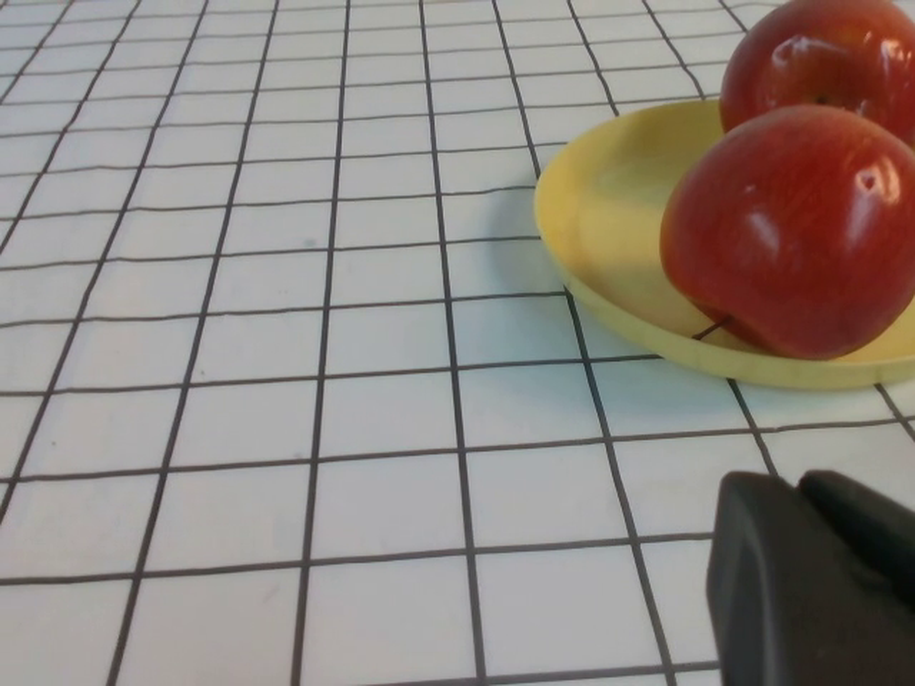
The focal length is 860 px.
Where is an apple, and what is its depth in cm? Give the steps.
Location: (789, 222)
Endpoints: (787, 106), (787, 356)
Apparent size = 356 - 106 = 250 px
Actual size ≈ 7.7 cm
Depth = focal length · actual size / apparent size = 860 · 7.7 / 250 = 26.5 cm
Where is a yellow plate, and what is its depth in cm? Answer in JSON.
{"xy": [605, 189], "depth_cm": 37.5}
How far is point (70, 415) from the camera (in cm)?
29.4
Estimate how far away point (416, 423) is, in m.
0.28
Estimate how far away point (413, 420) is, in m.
0.28
